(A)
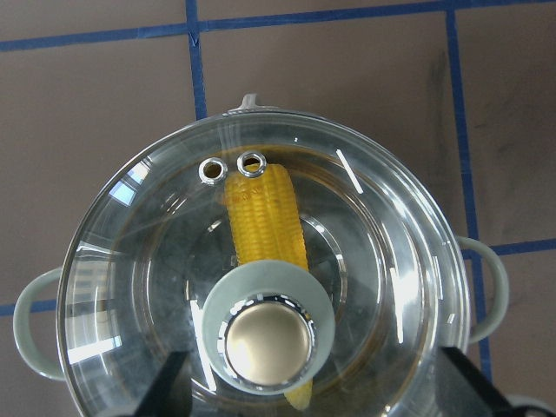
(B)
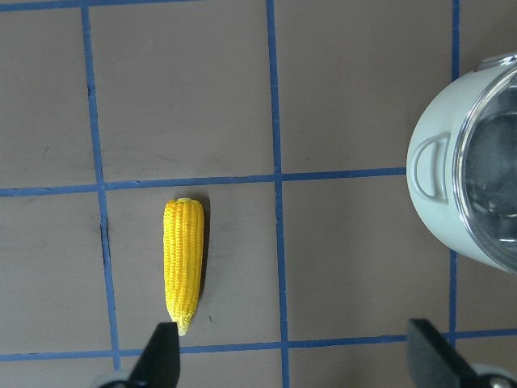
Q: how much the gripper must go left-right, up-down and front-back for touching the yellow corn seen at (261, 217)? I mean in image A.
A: left 3 cm / up 4 cm / forward 12 cm
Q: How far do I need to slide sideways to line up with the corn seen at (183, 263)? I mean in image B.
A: left 11 cm
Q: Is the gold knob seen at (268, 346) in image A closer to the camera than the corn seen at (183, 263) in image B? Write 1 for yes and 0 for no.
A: 1
